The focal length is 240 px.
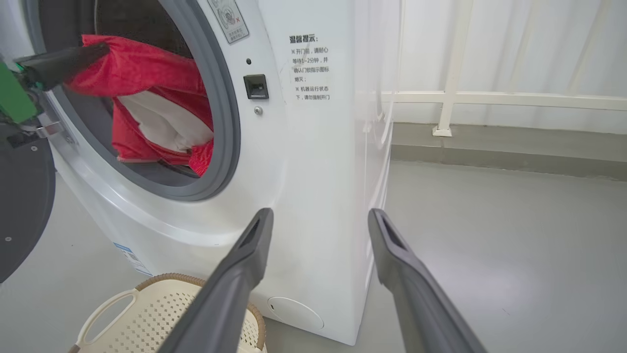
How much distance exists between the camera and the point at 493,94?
0.815 m

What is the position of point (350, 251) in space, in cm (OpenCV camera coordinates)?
(4.4, 8.7, 27.0)

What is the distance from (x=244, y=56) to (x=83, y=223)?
3.494 feet

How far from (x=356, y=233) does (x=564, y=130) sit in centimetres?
113.6

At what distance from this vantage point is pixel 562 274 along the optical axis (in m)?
0.491

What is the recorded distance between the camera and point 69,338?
1.618 feet

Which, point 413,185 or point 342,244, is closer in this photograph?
point 342,244

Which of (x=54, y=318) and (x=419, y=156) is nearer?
(x=54, y=318)

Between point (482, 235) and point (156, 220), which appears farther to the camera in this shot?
point (482, 235)

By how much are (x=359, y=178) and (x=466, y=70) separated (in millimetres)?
898

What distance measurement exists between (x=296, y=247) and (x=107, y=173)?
372mm

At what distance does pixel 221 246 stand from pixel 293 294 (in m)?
0.135

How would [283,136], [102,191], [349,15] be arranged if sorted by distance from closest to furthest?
[349,15], [283,136], [102,191]

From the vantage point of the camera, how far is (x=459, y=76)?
32.15 inches

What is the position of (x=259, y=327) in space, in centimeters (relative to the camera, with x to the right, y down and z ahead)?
(-7.5, 22.3, 34.5)

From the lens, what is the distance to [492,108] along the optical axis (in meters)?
0.940

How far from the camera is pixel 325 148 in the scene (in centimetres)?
21.0

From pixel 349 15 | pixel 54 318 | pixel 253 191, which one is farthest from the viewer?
pixel 54 318

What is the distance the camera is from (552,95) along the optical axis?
0.762 metres

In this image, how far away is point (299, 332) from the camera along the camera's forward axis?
455 millimetres

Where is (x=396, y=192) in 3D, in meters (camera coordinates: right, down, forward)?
(0.285, 0.060, 0.798)

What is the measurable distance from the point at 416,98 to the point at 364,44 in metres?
0.818

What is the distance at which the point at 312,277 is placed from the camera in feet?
1.063
